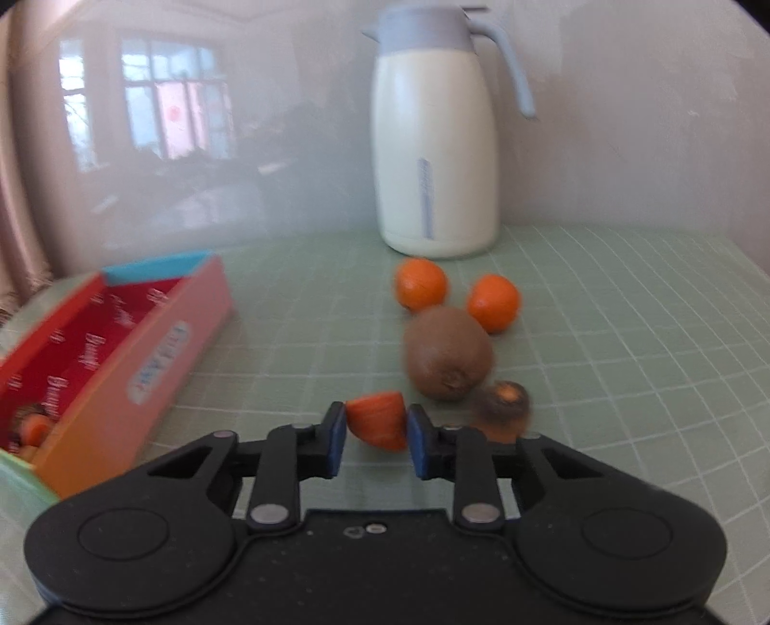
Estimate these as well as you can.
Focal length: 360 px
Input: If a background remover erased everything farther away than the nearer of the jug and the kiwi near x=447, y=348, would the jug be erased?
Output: yes
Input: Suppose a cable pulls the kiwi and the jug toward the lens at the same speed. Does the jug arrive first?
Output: no
